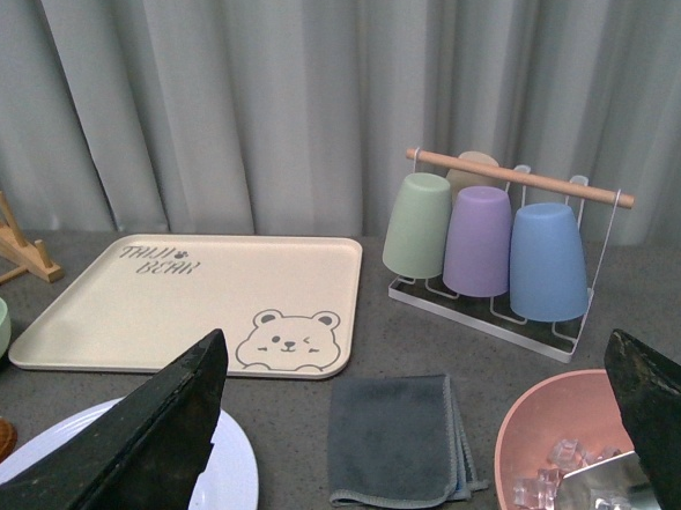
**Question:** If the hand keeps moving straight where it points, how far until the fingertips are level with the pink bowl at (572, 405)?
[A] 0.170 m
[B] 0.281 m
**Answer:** A

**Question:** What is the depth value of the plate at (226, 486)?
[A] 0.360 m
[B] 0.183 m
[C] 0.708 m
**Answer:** A

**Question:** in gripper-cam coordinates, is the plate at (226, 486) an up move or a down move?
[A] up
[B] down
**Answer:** B

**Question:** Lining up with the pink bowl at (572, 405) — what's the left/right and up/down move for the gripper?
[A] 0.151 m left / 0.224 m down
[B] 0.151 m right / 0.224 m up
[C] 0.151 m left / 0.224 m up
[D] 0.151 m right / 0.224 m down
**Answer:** D

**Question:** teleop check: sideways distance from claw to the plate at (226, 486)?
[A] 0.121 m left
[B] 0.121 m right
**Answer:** A

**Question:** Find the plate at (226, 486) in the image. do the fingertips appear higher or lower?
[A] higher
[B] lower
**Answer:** A

